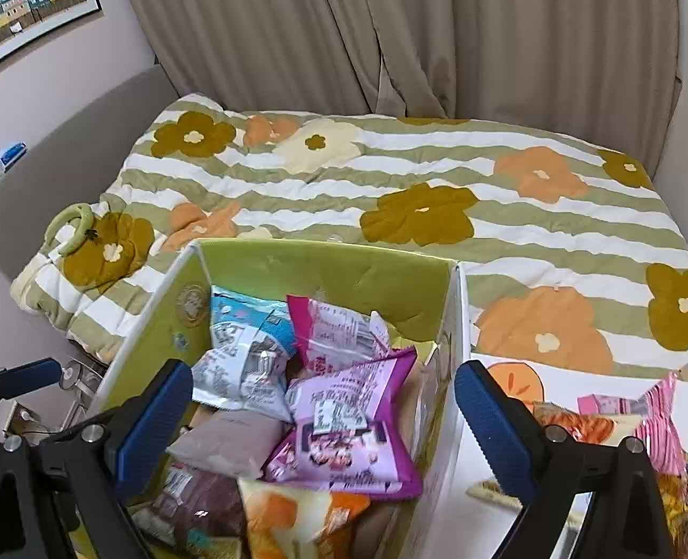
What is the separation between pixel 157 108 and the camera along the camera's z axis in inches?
42.12

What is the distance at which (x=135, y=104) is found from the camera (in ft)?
3.21

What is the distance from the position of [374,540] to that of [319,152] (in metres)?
0.94

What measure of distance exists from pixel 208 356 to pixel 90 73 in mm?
1334

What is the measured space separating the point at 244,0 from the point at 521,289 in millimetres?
1338

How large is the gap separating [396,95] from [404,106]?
5.3cm

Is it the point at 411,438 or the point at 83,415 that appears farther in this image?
the point at 83,415

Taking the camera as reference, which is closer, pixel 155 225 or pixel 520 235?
pixel 520 235

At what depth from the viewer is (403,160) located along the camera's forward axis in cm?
89.4

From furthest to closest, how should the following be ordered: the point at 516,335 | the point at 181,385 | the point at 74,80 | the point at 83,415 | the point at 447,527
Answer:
the point at 83,415 → the point at 74,80 → the point at 516,335 → the point at 447,527 → the point at 181,385

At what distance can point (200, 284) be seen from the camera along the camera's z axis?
1.020 ft

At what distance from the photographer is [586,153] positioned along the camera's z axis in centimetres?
81.0

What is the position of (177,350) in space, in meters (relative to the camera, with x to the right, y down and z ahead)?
(-0.162, 0.071, 0.286)

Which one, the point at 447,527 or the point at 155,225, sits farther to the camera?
the point at 155,225

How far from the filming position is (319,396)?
22.8cm

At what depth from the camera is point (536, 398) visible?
0.28m

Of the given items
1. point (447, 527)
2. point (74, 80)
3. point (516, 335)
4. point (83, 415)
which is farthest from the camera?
point (83, 415)

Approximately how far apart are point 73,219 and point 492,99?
1.43m

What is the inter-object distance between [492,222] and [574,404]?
0.51 meters

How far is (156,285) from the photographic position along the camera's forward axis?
0.69 meters

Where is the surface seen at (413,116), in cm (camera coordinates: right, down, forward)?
(27.3, -61.5, 111.7)

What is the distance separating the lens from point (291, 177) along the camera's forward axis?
900 millimetres

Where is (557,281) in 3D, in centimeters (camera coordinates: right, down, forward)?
(43.7, 0.7, 56.5)
